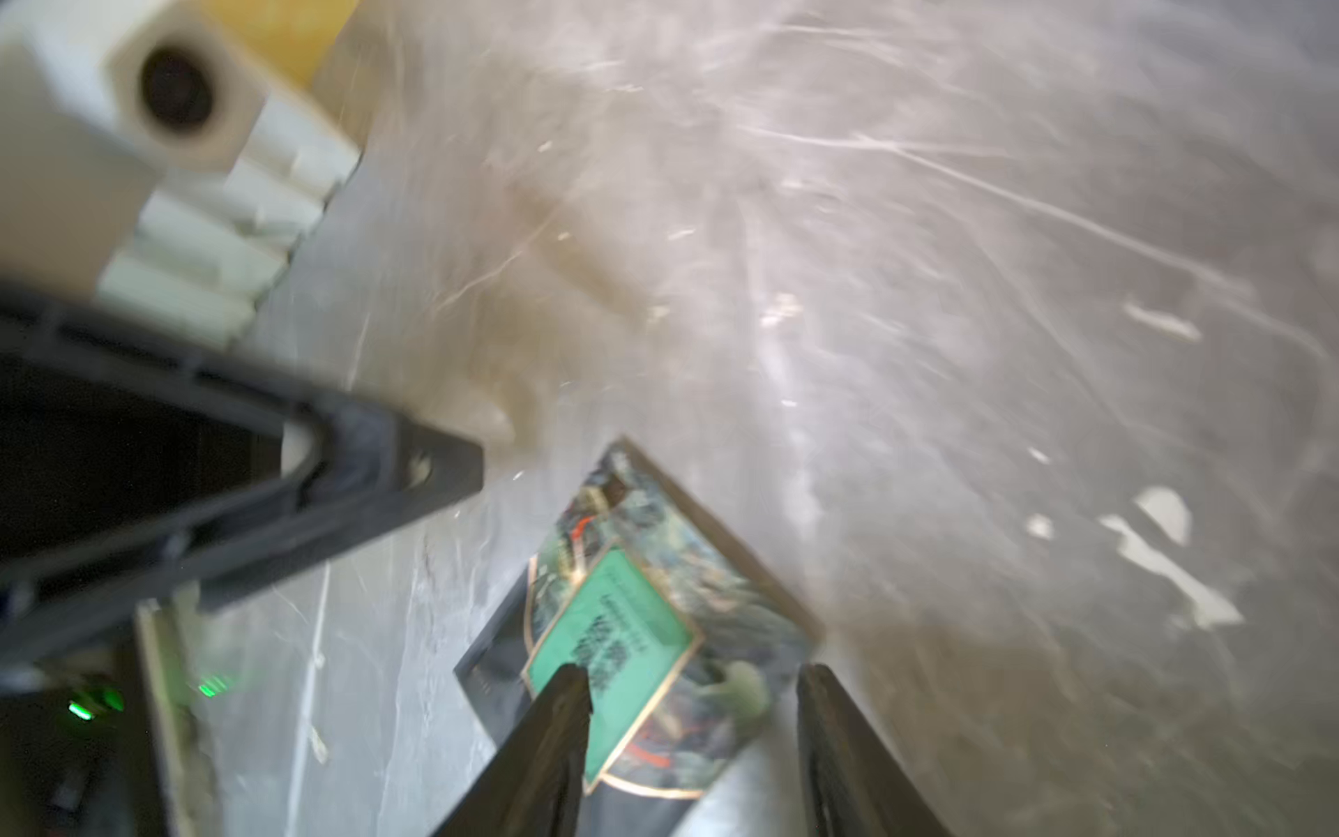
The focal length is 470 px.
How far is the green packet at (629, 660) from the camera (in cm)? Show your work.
Physical span ≈ 8.2 cm
Edge pixels: (526, 571), (736, 753)
Span in the image = sqrt((736 - 526)^2 + (753 - 571)^2) = 278 px
Distance from the camera = focal length * physical span / span in the image = 470 * 8.2 / 278 = 13.9 cm
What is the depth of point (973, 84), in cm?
13.5
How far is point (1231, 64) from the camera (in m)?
0.11
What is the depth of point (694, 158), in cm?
17.1
